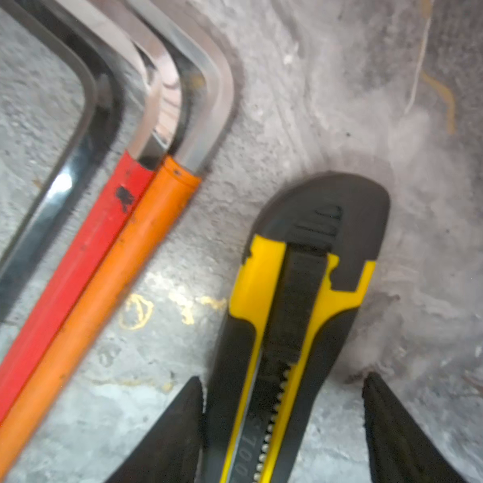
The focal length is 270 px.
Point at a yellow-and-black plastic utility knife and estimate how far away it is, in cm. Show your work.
Location: (306, 289)
Opposite edges: (228, 312), (341, 348)
Span in the image = sqrt((341 - 228)**2 + (348 - 312)**2) = 119 px
Real span ~ 3.7 cm
Depth = focal length * real span / span in the image = 270 * 3.7 / 119 = 8.4 cm
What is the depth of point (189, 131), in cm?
8.4
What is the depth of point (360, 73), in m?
0.082
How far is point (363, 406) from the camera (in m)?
0.103
